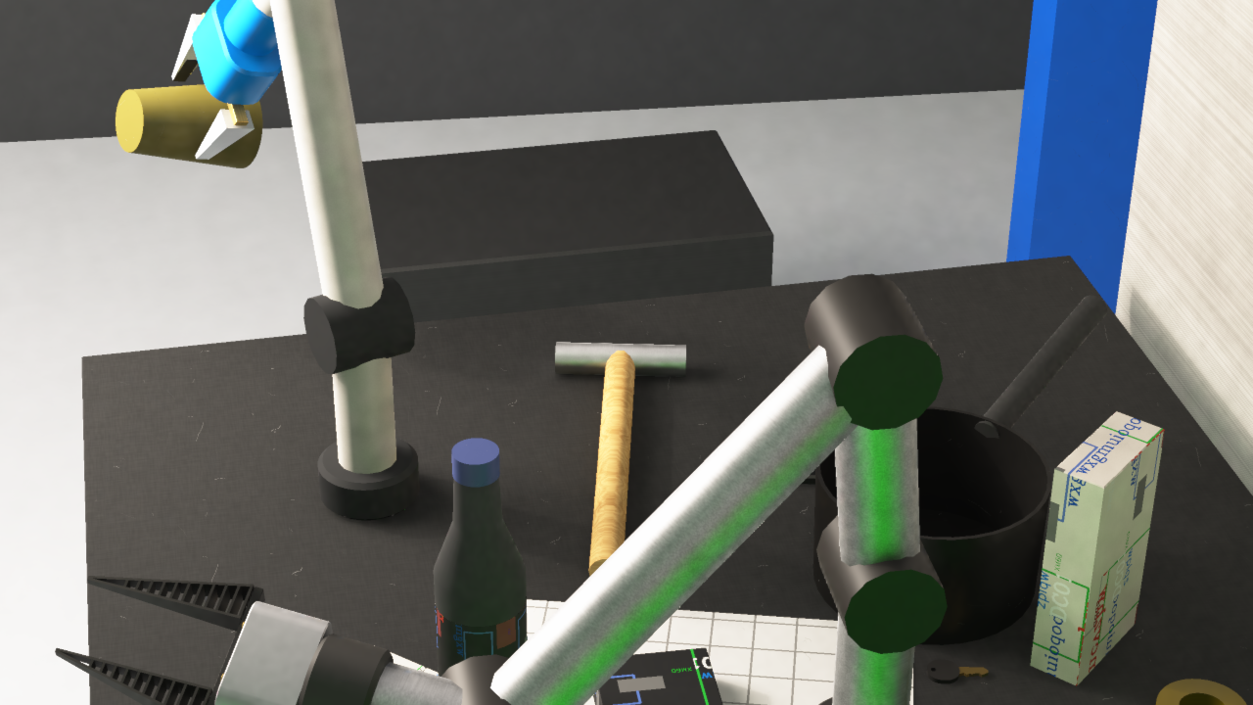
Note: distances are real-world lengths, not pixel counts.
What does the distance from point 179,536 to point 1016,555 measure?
630mm

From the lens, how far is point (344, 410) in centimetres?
176.1

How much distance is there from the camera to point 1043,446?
6.184 feet

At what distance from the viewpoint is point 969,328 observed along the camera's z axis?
6.700ft

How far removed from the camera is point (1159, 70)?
205.9 cm

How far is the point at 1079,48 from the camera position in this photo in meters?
2.942

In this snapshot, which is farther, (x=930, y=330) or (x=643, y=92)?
(x=643, y=92)

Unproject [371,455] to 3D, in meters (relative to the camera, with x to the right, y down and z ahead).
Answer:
(-0.195, 0.079, 1.778)

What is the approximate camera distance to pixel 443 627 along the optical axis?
59.53 inches

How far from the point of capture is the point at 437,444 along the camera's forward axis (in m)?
1.884

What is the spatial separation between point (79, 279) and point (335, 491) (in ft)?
6.091

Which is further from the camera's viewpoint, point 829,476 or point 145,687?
point 829,476

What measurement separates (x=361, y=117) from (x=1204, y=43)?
87.61 inches

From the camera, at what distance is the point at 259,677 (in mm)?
1342

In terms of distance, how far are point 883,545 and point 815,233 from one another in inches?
88.99

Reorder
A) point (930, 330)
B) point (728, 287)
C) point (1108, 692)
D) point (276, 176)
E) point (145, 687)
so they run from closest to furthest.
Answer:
point (145, 687) < point (1108, 692) < point (930, 330) < point (728, 287) < point (276, 176)

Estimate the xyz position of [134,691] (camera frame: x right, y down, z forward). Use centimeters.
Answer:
(-28.5, 19.6, 134.7)
